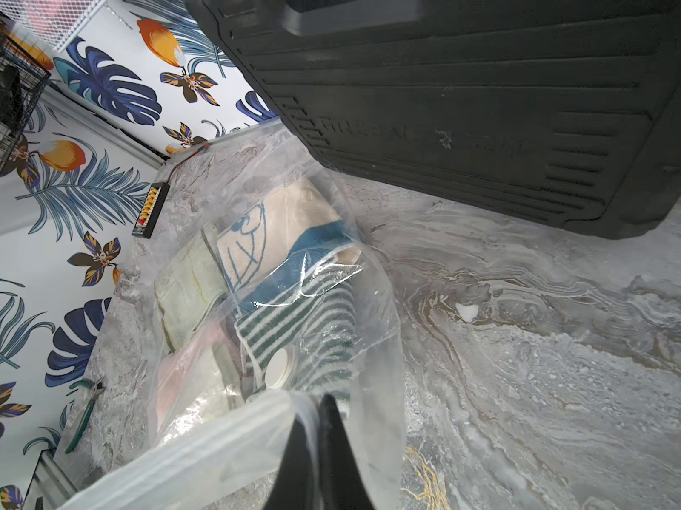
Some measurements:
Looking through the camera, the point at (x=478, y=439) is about 27 centimetres away.
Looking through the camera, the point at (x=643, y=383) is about 24 centimetres away.
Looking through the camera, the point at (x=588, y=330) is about 26 centimetres away.
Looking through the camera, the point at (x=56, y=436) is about 64 centimetres away.
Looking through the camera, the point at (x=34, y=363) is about 61 centimetres away.
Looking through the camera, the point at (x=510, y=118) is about 19 centimetres away.
